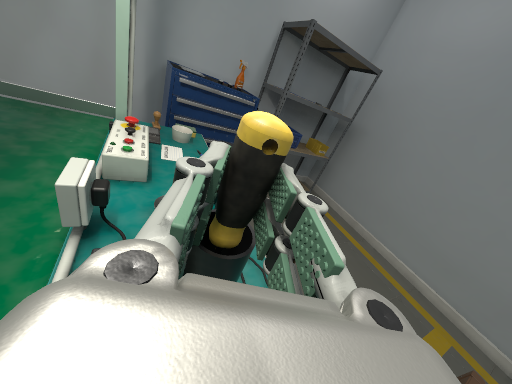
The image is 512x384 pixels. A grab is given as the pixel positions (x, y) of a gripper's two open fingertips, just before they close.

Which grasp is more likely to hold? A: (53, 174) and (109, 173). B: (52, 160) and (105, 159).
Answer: A

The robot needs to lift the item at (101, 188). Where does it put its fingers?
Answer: [[53, 186], [117, 183]]

